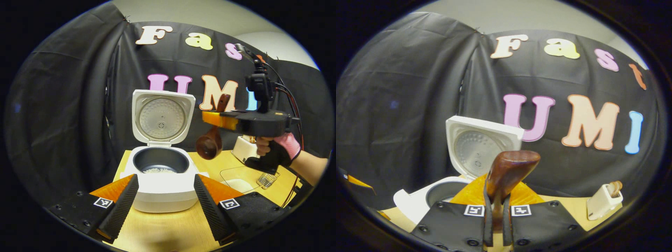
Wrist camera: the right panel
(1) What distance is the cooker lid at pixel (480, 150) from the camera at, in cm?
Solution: 29.1 cm
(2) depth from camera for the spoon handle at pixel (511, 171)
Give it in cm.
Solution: 7.2 cm
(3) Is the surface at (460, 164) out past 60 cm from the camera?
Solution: No
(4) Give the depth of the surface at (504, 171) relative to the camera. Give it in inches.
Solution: 2.8 in
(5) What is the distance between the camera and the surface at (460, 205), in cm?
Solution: 6.2 cm
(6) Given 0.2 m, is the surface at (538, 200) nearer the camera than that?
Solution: Yes
